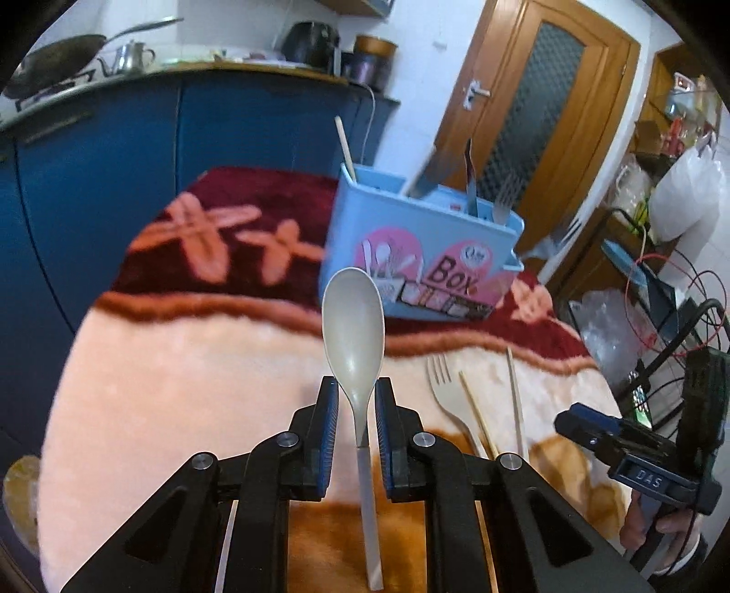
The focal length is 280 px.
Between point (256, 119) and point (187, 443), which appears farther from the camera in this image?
point (256, 119)

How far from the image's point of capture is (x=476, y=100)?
0.985 m

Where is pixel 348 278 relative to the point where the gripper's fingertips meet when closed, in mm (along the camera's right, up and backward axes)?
(-5, 53, -18)

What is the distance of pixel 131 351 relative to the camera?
15.0 cm

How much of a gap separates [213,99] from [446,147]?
1133 millimetres

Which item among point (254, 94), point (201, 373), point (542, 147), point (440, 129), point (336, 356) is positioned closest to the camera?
point (336, 356)

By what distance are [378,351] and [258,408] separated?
8.5 centimetres

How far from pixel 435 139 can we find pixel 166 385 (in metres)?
1.571

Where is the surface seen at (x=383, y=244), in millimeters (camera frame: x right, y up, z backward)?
(18, 49, -198)

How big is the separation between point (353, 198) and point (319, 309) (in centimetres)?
9.7

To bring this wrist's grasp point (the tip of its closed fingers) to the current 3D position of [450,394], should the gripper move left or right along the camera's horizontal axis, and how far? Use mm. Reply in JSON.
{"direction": "right", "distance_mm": 70}

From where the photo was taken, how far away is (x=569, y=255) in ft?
3.741

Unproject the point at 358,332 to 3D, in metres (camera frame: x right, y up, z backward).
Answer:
(0.000, -0.010, -0.134)

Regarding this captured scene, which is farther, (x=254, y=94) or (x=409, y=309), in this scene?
(x=254, y=94)

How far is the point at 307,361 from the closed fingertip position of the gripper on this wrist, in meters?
0.069

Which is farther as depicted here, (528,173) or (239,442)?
(528,173)

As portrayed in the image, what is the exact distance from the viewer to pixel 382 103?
1.129 metres

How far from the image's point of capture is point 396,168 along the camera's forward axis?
1.471m

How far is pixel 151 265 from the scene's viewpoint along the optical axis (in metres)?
0.209

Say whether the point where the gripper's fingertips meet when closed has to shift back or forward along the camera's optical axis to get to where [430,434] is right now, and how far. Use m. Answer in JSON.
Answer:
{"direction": "back", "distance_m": 0.051}

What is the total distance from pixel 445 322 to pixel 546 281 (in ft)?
4.719

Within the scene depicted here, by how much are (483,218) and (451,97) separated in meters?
1.333

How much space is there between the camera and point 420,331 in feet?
0.799

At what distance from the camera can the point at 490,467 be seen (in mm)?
67

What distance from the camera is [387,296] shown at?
0.233m

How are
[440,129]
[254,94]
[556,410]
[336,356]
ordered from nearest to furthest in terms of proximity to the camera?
[336,356], [556,410], [254,94], [440,129]

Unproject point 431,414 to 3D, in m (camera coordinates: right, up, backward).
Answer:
(0.052, -0.073, -0.187)
